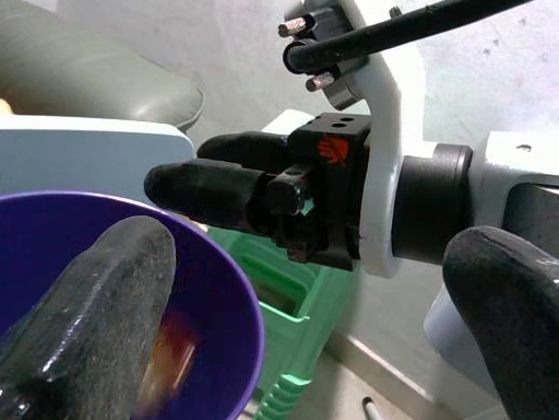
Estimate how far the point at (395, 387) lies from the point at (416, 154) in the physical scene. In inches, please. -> They're about 44.0 inches apart.
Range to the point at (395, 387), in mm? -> I'd say 1137 millimetres.
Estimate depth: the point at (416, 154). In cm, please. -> Maybe 15.6 centimetres.
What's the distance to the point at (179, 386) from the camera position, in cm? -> Roughly 46.2 centimetres from the viewpoint.
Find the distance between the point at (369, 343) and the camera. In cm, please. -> 114.4 centimetres.
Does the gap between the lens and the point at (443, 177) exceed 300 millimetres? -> no
